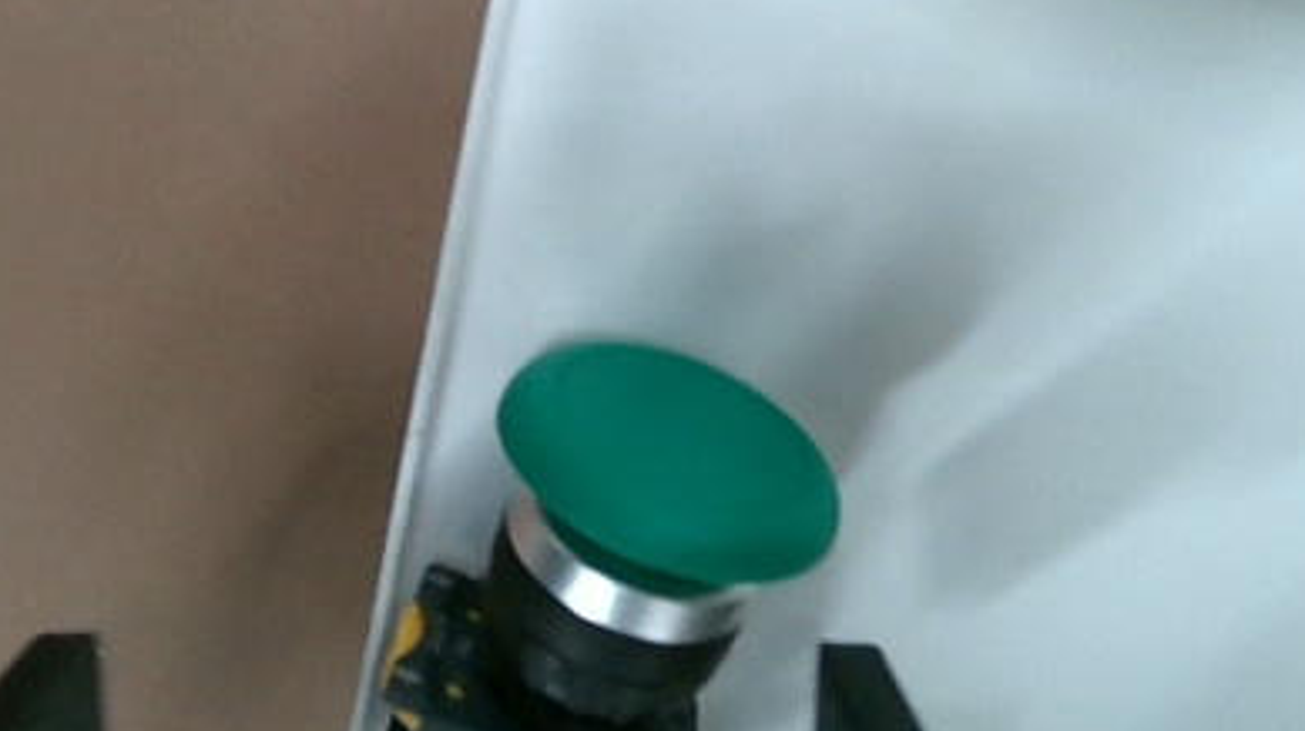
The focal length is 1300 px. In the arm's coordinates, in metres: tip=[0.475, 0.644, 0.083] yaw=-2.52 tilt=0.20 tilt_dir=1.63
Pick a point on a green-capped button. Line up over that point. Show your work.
Green-capped button: pixel (665, 467)
Going straight down, the gripper lands at: (505, 543)
Gap right in the picture ≈ 0.023 m
Gap up in the picture ≈ 0.010 m
Picture right, in the arm's axes = (cos(yaw), sin(yaw)) = (cos(-2.52), sin(-2.52)) = (-0.813, -0.582)
Picture up, in the arm's axes = (-sin(yaw), cos(yaw)) = (0.582, -0.813)
Move = gap right × picture right + gap up × picture up = 0.023 × (-0.813, -0.582) + 0.010 × (0.582, -0.813) = (-0.013, -0.022) m
Goal = tip + move = (0.475, 0.644) + (-0.013, -0.022) = (0.462, 0.622) m
Length of the move = √((-0.013)² + (-0.022)²) = 0.026 m
Already lined up (within 0.02 m)? 0.026 ≥ 0.02, so no
